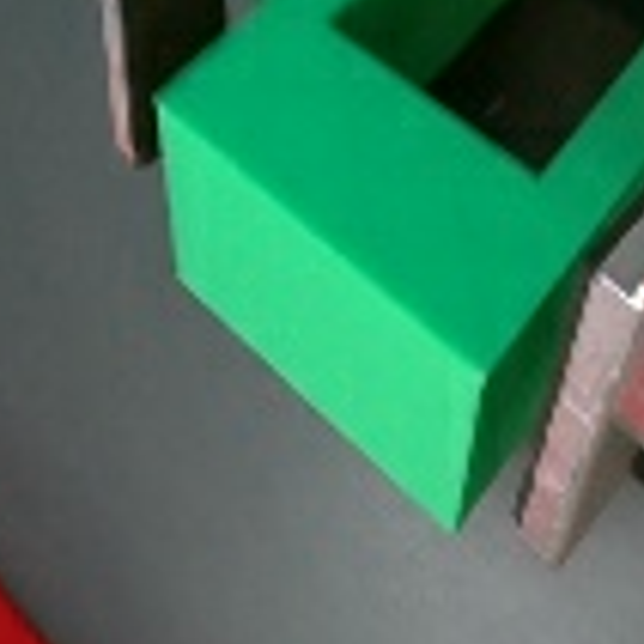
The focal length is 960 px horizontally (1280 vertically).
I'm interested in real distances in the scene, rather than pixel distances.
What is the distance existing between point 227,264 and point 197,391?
9.7cm

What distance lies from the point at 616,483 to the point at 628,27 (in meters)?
0.097

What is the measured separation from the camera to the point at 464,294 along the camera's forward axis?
13.2 cm

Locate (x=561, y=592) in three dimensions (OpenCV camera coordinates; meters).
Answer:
(0.053, 0.045, 0.209)

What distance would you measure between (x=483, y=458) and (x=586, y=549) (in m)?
0.079

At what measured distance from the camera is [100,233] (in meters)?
0.269

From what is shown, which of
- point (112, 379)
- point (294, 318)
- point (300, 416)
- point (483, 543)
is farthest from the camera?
point (112, 379)

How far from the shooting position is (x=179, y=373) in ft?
0.835

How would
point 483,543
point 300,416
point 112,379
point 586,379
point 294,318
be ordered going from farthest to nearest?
1. point 112,379
2. point 300,416
3. point 483,543
4. point 294,318
5. point 586,379

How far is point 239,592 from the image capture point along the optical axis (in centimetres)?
24.1

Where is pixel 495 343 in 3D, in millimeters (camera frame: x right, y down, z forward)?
(23, 2, 128)

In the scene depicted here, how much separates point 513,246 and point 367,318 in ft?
0.071

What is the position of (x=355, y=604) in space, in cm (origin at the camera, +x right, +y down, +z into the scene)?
(0.8, 5.2, 22.8)

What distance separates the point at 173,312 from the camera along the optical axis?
0.844ft

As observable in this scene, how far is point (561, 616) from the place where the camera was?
0.209 metres

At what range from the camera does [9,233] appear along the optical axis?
0.927ft

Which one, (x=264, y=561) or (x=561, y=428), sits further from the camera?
(x=264, y=561)

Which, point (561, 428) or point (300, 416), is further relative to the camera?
point (300, 416)

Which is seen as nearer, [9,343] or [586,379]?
[586,379]

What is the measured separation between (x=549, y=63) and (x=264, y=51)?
8.5 cm

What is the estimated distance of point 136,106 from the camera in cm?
16.0

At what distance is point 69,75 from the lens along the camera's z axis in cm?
27.9

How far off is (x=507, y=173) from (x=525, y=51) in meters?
0.082
